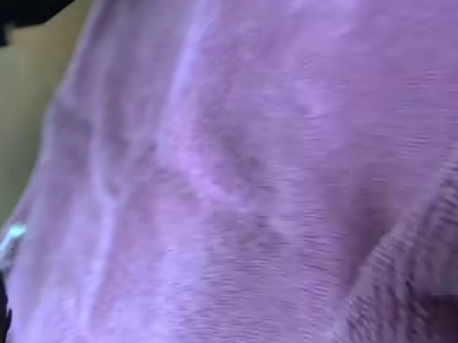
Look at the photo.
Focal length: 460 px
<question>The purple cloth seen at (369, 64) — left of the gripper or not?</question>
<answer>no</answer>
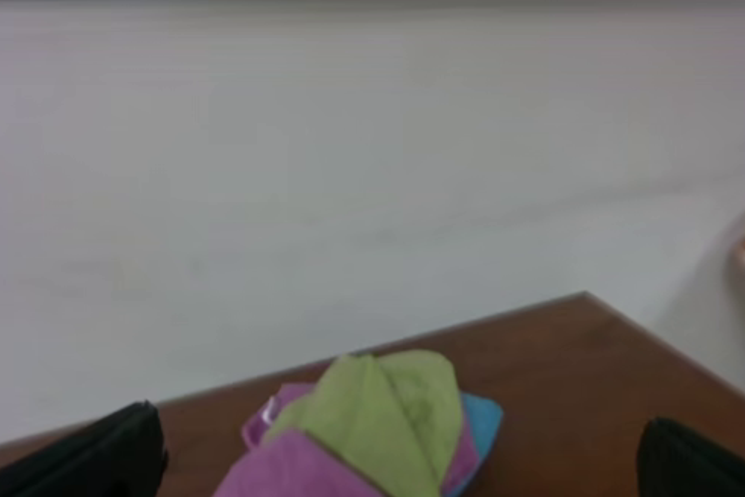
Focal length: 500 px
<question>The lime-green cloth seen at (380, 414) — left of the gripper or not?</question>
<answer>yes</answer>
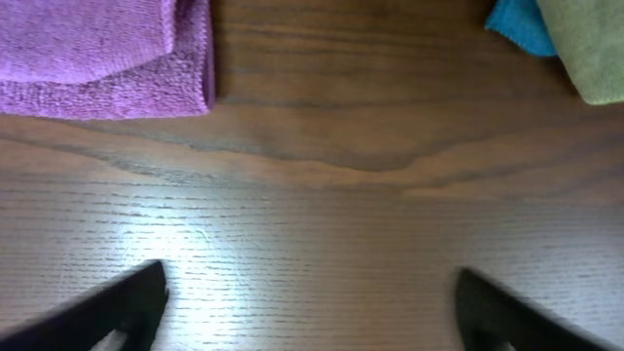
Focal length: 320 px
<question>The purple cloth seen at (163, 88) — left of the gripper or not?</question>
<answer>yes</answer>
